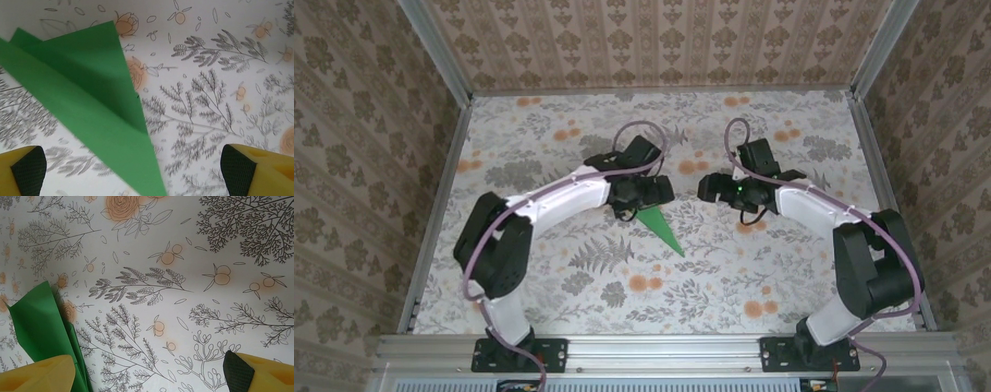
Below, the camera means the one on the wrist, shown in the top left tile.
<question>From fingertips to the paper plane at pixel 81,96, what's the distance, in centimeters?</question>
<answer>7.1 centimeters.</answer>
